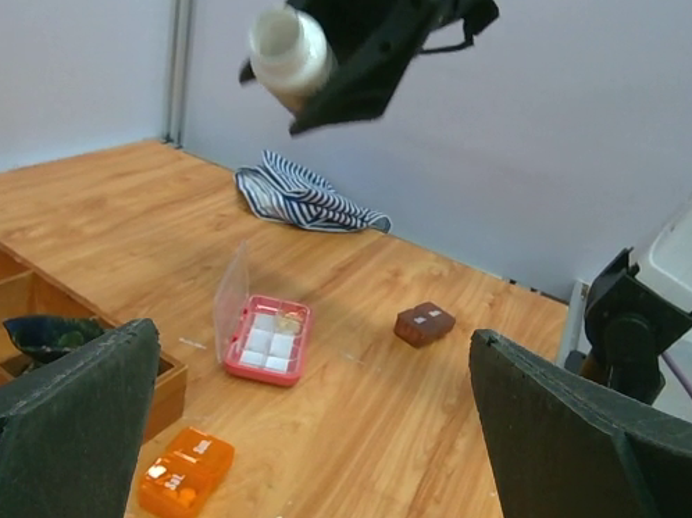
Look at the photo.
**Question:** what is distance of the bottle to the camera
Give it in centimeters. No need to be exact. Don't use digits.
**Answer:** thirty-two centimetres

**Question:** Tell me how wide the bottle is. Give it in centimeters. No need to be exact. Don't use digits.
**Answer:** six centimetres

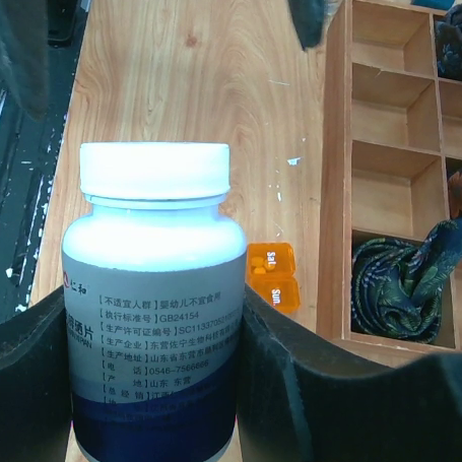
**Question:** what is distance of the small white-capped bottle to the camera
Give it in centimeters. No need to be exact. Don't use digits.
**Answer:** nine centimetres

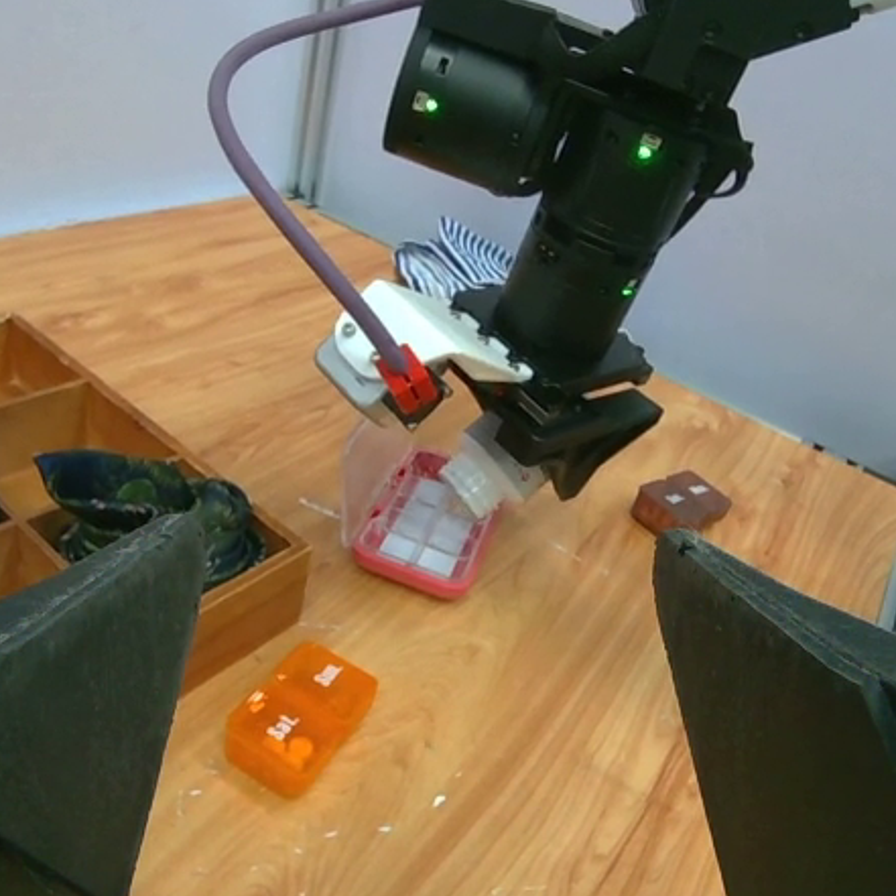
**Question:** what is distance of the orange block at x=287, y=728 to the camera
Give it in centimeters. No need to be exact. Don't use digits.
**Answer:** thirty-one centimetres

